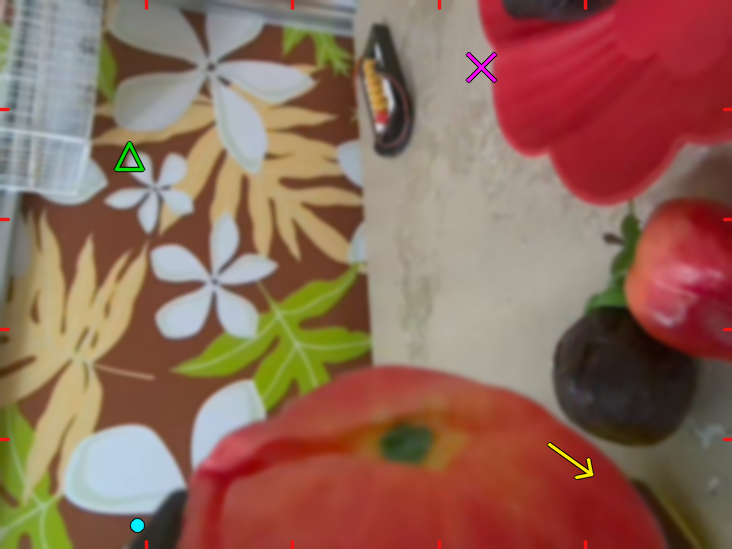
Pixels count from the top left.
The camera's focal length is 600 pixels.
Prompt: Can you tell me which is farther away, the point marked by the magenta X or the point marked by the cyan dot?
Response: the point marked by the cyan dot

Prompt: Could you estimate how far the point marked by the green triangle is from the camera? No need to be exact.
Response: 74 cm

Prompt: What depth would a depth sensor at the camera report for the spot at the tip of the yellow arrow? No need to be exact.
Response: 8 cm

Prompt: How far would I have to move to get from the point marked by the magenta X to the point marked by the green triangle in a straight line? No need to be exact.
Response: 46 cm

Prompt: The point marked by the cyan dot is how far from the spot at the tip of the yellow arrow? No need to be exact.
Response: 67 cm

